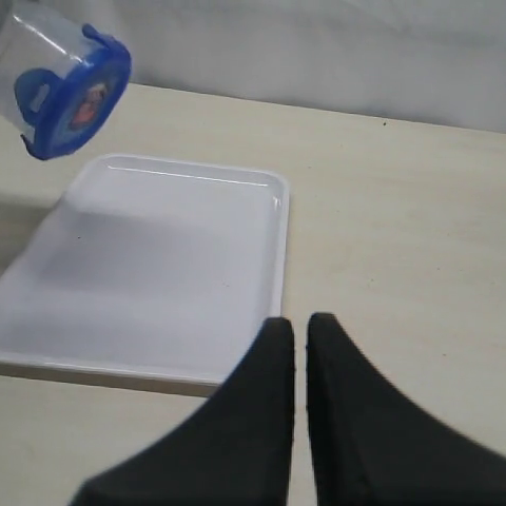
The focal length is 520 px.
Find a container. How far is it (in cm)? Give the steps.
Pixel: (54, 76)
Opposite edges: (23, 139), (79, 26)
Span in the image = √((79 - 23)² + (139 - 26)²) = 126 px
True span ≈ 6.5 cm
Distance = focal length · true span / span in the image = 520 · 6.5 / 126 = 26.8 cm
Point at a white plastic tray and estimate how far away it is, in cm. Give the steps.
Pixel: (148, 278)
Opposite edges: (21, 254), (282, 284)
Span in the image = √((282 - 21)² + (284 - 254)²) = 263 px
True span ≈ 19.5 cm
Distance = focal length · true span / span in the image = 520 · 19.5 / 263 = 38.6 cm
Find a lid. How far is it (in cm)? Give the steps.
Pixel: (65, 110)
Opposite edges: (31, 126), (128, 51)
Span in the image = √((128 - 31)² + (126 - 51)²) = 123 px
True span ≈ 6.2 cm
Distance = focal length · true span / span in the image = 520 · 6.2 / 123 = 26.2 cm
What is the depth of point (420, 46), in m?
0.64
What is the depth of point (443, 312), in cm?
40.2
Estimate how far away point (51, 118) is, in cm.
26.1
